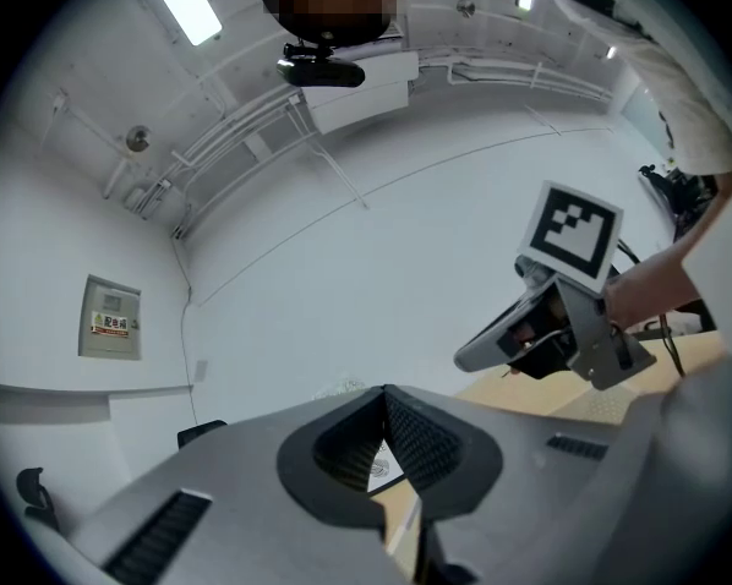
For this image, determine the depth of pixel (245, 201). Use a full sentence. The distance from the camera to pixel (245, 201) comes out to 148 cm.
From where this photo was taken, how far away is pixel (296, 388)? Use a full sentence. Along the camera's viewing axis, pixel (296, 388) is 98 cm out.
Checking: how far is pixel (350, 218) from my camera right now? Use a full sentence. Pixel (350, 218) sits 120 cm from the camera.
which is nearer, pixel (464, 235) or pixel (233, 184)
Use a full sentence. For pixel (464, 235) versus pixel (233, 184), closer to the camera is pixel (464, 235).
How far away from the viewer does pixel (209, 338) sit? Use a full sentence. The distance from the camera to pixel (209, 338) comes out to 119 cm.
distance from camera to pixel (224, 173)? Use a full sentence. Pixel (224, 173) is at a depth of 134 cm.
